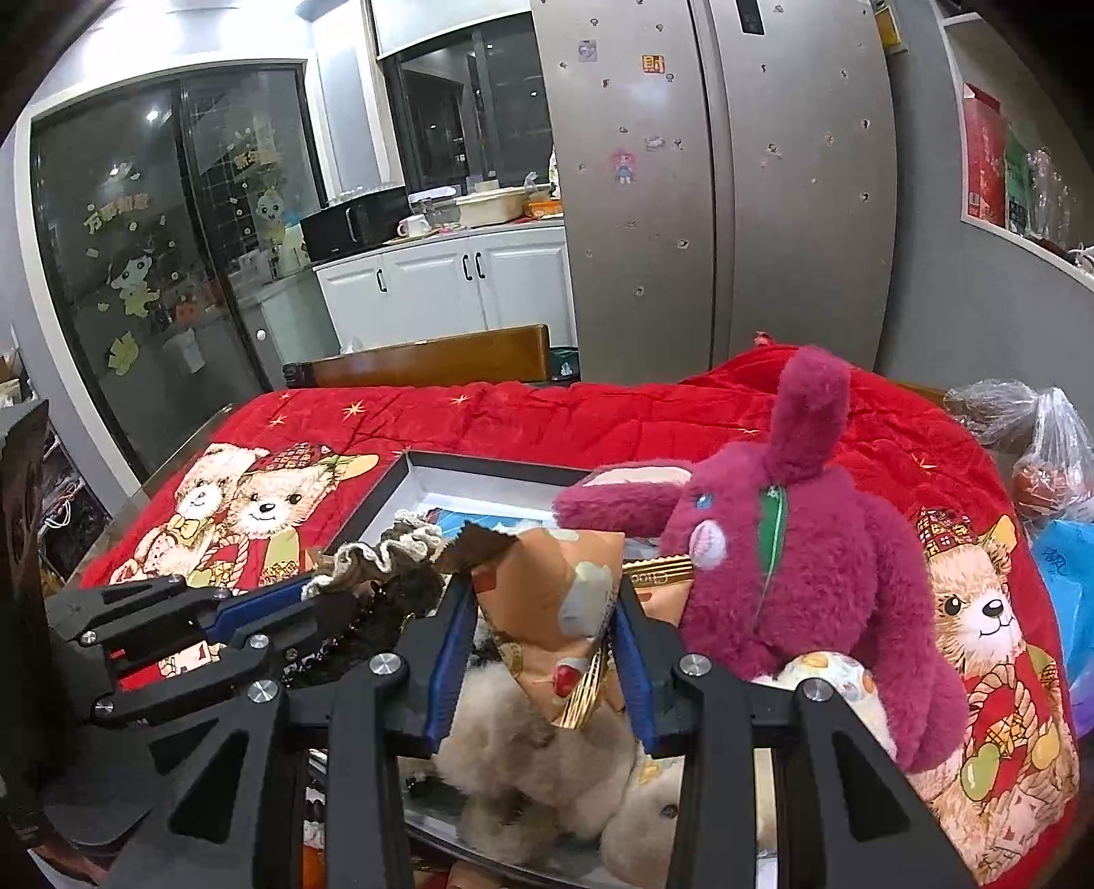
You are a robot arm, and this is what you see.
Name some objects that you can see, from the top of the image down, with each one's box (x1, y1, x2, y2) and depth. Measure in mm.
- black microwave: [301, 187, 410, 265], 1478 mm
- white mug: [397, 214, 431, 237], 1553 mm
- wooden chair: [284, 325, 550, 388], 506 mm
- magenta plush rabbit: [555, 348, 968, 772], 117 mm
- beige plush toy: [434, 663, 635, 863], 110 mm

